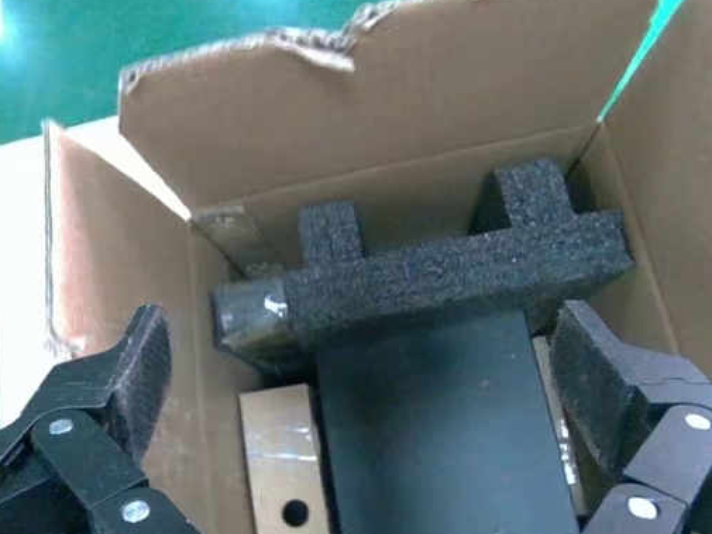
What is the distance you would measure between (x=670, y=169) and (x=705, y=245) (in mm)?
41

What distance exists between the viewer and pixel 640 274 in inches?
12.96

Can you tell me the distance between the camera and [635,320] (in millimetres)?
337

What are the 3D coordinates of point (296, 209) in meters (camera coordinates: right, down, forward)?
(-0.035, -0.033, 0.353)

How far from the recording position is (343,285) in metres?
0.333

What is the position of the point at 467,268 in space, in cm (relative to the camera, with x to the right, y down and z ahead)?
(5.9, 0.1, 33.2)

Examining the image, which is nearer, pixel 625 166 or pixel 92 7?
pixel 625 166

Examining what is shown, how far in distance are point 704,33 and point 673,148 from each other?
0.167ft

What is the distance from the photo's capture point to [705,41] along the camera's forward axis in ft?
0.891

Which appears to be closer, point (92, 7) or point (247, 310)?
point (247, 310)

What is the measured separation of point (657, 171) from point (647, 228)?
0.029m

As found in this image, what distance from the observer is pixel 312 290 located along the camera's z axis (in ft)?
1.095

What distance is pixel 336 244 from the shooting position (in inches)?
13.52

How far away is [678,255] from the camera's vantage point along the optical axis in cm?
30.2

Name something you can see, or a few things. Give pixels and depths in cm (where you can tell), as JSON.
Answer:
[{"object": "box", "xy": [285, 455]}, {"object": "carton", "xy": [709, 200], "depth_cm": 27.9}]

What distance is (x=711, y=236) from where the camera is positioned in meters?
0.279

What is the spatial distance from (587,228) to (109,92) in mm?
361
